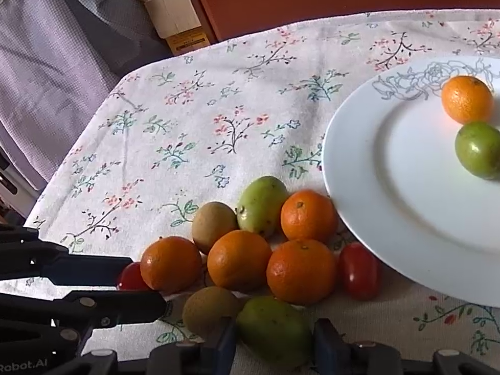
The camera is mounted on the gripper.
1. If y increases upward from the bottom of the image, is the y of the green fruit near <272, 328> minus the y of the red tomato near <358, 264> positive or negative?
Negative.
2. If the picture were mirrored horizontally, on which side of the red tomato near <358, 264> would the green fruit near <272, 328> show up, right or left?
Right.
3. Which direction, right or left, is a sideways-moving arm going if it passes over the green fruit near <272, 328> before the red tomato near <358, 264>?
Right.
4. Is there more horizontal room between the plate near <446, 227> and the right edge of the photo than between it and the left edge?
No.
